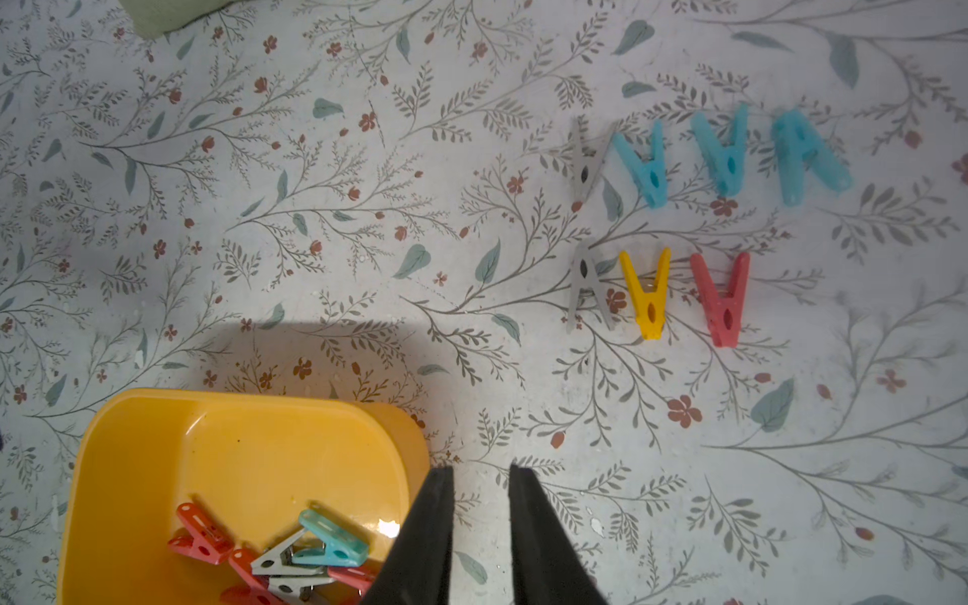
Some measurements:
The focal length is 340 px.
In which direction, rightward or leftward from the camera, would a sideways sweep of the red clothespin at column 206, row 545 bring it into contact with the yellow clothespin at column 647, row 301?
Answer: rightward
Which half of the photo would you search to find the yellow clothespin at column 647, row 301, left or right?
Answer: right
